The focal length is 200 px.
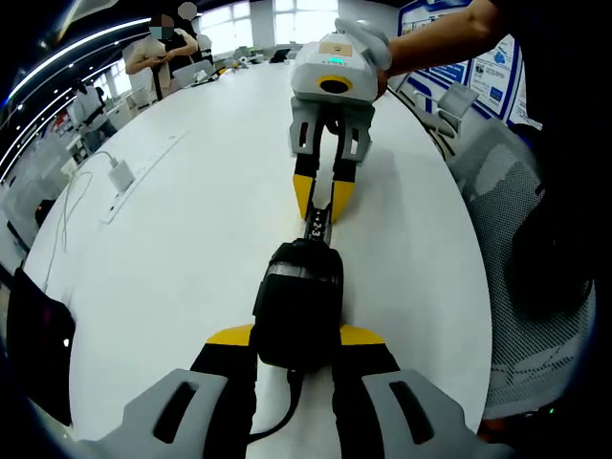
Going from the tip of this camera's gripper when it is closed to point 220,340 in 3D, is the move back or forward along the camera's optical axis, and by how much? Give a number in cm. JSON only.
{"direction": "back", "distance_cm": 3.0}

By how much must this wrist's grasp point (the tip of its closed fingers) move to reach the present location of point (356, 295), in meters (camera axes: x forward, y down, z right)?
(0.068, 0.002, 0.050)

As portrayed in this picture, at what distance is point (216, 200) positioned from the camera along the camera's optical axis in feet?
0.83

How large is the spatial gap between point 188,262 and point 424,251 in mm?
273

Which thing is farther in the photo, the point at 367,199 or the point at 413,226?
the point at 367,199

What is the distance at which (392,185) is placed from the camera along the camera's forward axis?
27.1 centimetres

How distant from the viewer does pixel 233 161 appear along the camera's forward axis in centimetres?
30.7

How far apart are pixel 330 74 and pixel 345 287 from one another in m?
0.19

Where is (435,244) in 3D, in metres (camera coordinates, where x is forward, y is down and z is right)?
(0.214, 0.014, 0.169)

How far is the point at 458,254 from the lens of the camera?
205mm

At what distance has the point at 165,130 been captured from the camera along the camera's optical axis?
1.434ft

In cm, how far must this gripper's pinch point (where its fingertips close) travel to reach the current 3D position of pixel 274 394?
7.9

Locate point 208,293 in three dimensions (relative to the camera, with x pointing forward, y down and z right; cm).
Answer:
(18.3, 6.0, -9.3)

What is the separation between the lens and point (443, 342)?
0.15 metres

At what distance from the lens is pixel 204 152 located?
1.087 feet

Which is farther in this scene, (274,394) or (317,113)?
(317,113)

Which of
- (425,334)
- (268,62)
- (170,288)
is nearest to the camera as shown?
(425,334)

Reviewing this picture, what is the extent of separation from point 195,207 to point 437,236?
12.81 inches

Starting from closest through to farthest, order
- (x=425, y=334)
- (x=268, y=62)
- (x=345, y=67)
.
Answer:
(x=345, y=67)
(x=425, y=334)
(x=268, y=62)

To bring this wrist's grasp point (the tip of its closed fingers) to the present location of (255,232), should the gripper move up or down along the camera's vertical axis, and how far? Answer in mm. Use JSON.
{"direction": "up", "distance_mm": 59}

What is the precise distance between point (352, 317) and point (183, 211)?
0.25m

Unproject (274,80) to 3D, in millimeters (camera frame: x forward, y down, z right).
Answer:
(678, -648, -110)

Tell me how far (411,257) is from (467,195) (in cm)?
23.9

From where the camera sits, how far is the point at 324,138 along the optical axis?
1.135ft

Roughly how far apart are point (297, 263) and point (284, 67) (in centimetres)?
134.0

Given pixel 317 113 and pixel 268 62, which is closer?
pixel 317 113

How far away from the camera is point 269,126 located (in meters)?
0.38
